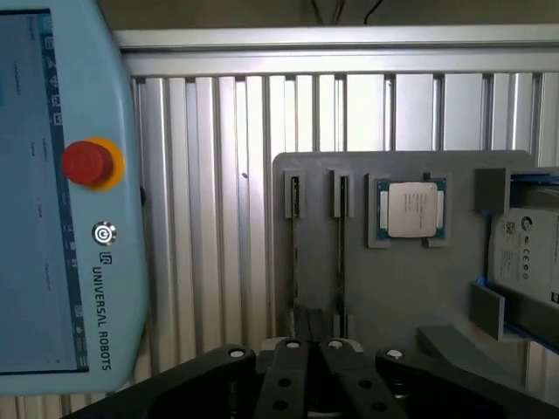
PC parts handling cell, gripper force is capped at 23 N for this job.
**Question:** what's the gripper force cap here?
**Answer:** The gripper force is capped at 23 N.

**Question:** For this image, determine the depth of the grey parts holder located at (394, 296). Measure in inches. Tell me briefly.
**Answer:** Around 11.1 inches.

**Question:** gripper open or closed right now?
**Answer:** Looks closed

**Question:** Depth reading at the silver hard drive located at (524, 254), in inches? Answer in a sentence.
**Answer:** The silver hard drive located at (524, 254) sits about 9.2 inches away.

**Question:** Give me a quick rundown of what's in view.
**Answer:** A grey fixture plate sits on a ribbed metal table, with a CPU in a square holder and two narrow vertical slots beside it. A Universal Robots teach pendant with a red stop button is on the left, and a silver drive-like unit sits in a grey holder on the right. The black gripper comes in from the bottom edge.

**Question:** Let me know the depth of the CPU located at (411, 210). Measure in inches. Tell me briefly.
**Answer:** Close to 10.3 inches.

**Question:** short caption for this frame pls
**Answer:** Robot gripper over a computer parts fixture

**Question:** how far away is the thin dark strip located at (341, 261) from the silver hard drive located at (524, 254)
Measure in inches. Tell me briefly.
**Answer:** Roughly 4.9 inches.

